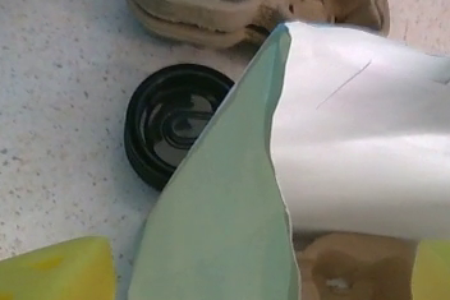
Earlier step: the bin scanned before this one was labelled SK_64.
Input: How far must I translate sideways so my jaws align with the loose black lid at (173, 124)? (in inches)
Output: To line the gripper up with the loose black lid at (173, 124), it needs to move 2.6 in to the left.
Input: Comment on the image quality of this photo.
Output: The photo is somewhat soft and low in resolution, but the main objects are clear enough to make out.
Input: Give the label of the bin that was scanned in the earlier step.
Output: The bin scanned earlier was labelled SK_64.
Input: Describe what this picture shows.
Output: A folded sheet-like object, pale green on one side and whitish on the other, partly covers a round black plastic item and brown molded-pulp pieces on a speckled light surface, with yellow gripper fingertips at the lower corners.
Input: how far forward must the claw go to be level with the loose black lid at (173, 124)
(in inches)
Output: Along the gripper's pointing direction, the loose black lid at (173, 124) lies ahead of the fingertips by 9.4 in.
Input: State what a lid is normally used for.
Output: A lid is normally used to cover and close a container.
